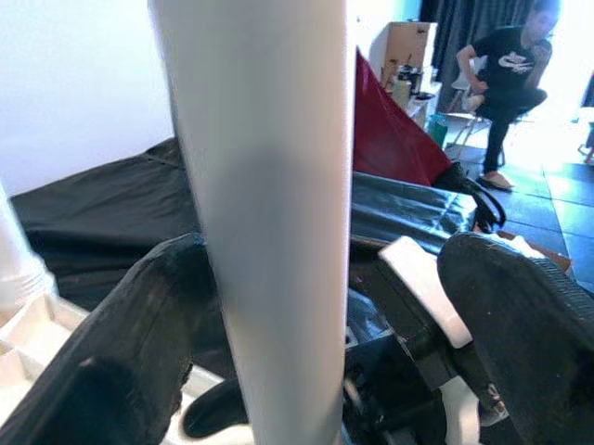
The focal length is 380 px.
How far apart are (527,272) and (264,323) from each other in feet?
0.17

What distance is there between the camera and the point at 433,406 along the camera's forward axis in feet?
0.44

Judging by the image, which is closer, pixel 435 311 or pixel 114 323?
pixel 114 323

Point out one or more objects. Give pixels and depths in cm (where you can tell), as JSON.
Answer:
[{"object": "leg", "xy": [269, 185], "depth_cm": 6.3}, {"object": "person", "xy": [506, 73]}]

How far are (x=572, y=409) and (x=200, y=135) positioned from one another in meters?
0.07

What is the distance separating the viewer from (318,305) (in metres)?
0.08

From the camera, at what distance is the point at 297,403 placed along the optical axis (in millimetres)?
98

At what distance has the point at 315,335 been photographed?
8.5 cm

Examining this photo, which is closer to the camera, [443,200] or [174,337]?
[174,337]

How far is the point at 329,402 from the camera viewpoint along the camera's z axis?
0.11 meters

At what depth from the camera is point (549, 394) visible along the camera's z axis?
0.06m

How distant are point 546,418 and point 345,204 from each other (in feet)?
0.17

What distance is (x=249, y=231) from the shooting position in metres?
0.07

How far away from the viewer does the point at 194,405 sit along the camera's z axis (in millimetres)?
170

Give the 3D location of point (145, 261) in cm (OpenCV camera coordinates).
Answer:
(-3.2, 0.8, 7.5)

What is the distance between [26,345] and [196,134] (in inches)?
13.84

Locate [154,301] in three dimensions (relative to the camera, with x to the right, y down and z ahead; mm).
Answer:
(-27, 14, 67)

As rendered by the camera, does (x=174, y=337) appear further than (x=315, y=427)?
No
